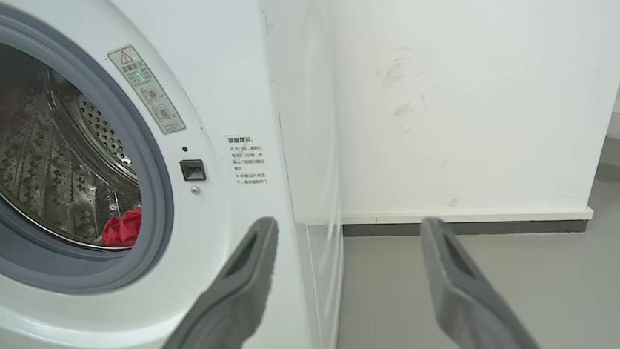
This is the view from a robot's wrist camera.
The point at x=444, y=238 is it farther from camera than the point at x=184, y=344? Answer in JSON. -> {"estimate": true}
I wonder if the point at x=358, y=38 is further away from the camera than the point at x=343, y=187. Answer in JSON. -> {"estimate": false}
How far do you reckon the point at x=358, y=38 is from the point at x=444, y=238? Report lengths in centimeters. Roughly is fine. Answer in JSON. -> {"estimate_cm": 82}
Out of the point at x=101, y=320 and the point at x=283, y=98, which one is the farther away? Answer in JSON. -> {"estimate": "point at x=101, y=320"}
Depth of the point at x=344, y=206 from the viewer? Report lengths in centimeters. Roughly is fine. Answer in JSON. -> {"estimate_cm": 103}
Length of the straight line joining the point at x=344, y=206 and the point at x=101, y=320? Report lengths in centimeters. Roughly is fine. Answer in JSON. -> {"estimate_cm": 66}
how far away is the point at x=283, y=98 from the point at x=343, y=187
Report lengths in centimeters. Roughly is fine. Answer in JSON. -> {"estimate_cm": 68}
